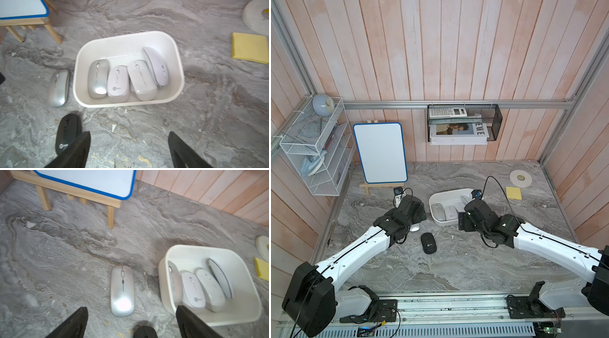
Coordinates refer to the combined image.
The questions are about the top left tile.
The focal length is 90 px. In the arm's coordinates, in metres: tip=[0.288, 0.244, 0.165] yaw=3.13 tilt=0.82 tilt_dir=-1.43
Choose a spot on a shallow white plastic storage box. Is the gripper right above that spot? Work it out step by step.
Shallow white plastic storage box: pixel (126, 105)
Spot straight below the gripper: (138, 126)
Error right in the image: about -0.020 m
Error up in the image: about 0.042 m
Image right, in the arm's axes = (cos(yaw), sin(yaw)) = (cos(3.13), sin(3.13)) = (-1.000, 0.012)
Image up, in the arm's axes = (-sin(yaw), cos(yaw)) = (-0.012, -1.000)
Move = error right * image right + error up * image up = -0.020 * (-1.000, 0.012) + 0.042 * (-0.012, -1.000) = (0.019, -0.042) m
New position = tip + move = (0.288, 0.244) + (0.019, -0.042) = (0.307, 0.202) m
Length of the move = sqrt(0.019^2 + (-0.042)^2) = 0.046 m
Lined up (within 0.02 m)? 0.046 >= 0.02, so no
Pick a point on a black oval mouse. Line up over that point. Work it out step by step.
Black oval mouse: pixel (67, 133)
Spot straight below the gripper: (138, 126)
Error right in the image: about -0.171 m
Error up in the image: about -0.018 m
Image right, in the arm's axes = (cos(yaw), sin(yaw)) = (cos(3.13), sin(3.13)) = (-1.000, 0.012)
Image up, in the arm's axes = (-sin(yaw), cos(yaw)) = (-0.012, -1.000)
Move = error right * image right + error up * image up = -0.171 * (-1.000, 0.012) + (-0.018) * (-0.012, -1.000) = (0.171, 0.016) m
New position = tip + move = (0.288, 0.244) + (0.171, 0.016) = (0.459, 0.260) m
Length of the move = sqrt(0.171^2 + 0.016^2) = 0.172 m
Lined up before moving (within 0.02 m)? 0.172 >= 0.02, so no
